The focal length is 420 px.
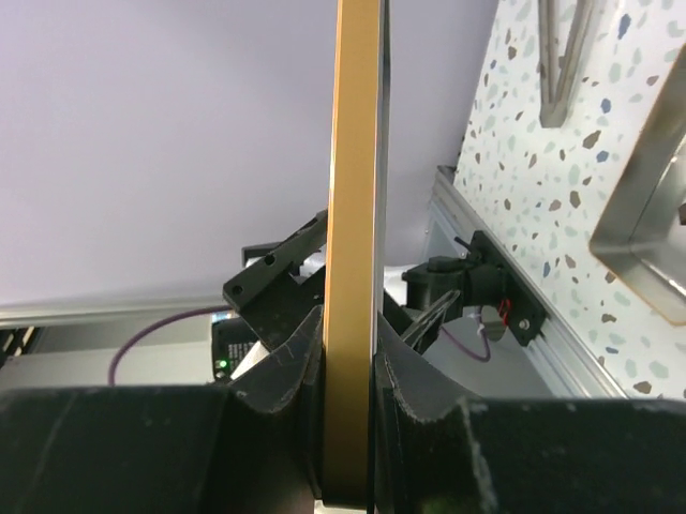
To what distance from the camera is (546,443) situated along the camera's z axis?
0.031m

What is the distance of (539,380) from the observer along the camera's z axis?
1.834 ft

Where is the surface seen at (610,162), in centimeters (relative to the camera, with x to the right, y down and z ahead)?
(26.8, -10.5, 43.1)

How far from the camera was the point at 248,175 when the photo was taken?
74.8 cm

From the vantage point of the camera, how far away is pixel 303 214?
32.36 inches

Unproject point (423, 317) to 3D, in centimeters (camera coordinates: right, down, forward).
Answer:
(4.8, 3.6, 28.1)

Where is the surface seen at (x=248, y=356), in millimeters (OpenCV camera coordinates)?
(-91, 81, 370)

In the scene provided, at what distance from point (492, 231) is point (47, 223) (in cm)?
75.1

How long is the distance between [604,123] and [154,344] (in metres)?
2.850

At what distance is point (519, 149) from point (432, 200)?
29.3 cm

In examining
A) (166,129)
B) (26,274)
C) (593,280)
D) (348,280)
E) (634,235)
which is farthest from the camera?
(26,274)

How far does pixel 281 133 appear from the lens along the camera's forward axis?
2.341 feet

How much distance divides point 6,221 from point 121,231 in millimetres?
176

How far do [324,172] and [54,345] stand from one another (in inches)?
110.90

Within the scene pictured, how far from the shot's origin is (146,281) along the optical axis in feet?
2.754

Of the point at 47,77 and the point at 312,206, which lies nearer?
the point at 47,77

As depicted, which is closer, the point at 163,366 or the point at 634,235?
the point at 634,235

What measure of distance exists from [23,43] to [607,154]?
742 millimetres

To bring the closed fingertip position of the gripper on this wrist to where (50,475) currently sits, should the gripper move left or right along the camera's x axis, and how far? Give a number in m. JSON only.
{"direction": "left", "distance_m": 0.020}

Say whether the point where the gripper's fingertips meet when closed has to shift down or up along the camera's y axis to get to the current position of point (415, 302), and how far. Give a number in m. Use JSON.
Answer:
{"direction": "down", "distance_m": 0.036}

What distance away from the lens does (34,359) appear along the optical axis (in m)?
2.620

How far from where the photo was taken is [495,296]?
0.606 meters

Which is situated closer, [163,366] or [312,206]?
[312,206]

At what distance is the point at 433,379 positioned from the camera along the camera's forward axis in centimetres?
8.1

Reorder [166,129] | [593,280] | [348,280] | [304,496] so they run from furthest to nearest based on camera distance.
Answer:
[166,129] → [593,280] → [348,280] → [304,496]

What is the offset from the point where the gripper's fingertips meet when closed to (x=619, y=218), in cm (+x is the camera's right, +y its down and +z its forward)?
(25.1, -6.0, 24.1)

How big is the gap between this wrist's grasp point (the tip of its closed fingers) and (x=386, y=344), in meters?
0.047
